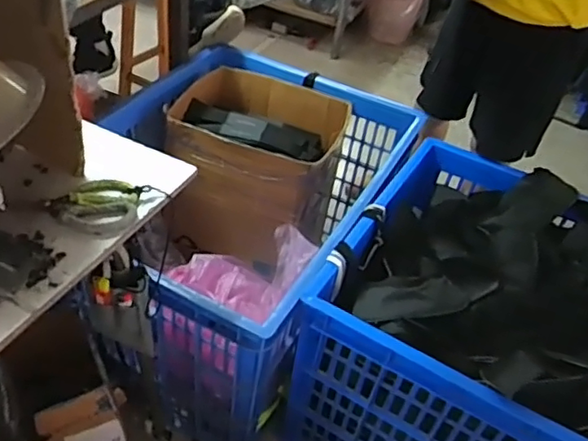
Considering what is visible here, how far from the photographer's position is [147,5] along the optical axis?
221.0 centimetres

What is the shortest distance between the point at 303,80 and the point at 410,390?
0.869m

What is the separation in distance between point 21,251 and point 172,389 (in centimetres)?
57.4

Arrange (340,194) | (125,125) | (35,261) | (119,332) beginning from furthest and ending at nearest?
(340,194) → (125,125) → (119,332) → (35,261)

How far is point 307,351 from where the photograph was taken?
1060 millimetres

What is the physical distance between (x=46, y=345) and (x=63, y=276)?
49.6cm

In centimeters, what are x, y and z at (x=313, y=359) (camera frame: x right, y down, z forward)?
(3.4, 26.2, 106.4)

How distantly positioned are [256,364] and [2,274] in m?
0.454

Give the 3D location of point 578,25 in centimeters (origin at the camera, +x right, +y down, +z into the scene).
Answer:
(52.7, -35.9, 113.9)

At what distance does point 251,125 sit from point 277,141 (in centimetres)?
7.7

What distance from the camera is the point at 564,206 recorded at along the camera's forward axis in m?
1.194

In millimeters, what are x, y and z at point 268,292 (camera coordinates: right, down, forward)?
(-58, 154, 1214)

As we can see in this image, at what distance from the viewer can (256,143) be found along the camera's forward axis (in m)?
1.400

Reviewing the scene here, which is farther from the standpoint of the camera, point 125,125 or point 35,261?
point 125,125

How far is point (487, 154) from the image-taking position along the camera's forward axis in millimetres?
1370

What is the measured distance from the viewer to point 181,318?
1.029m

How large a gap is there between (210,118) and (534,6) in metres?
0.745

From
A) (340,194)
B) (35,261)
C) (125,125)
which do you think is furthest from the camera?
(340,194)

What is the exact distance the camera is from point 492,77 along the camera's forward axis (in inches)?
52.28

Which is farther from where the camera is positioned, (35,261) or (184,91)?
(184,91)

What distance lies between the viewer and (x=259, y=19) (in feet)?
8.928

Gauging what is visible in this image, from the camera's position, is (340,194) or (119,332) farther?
(340,194)

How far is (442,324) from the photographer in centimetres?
108.2
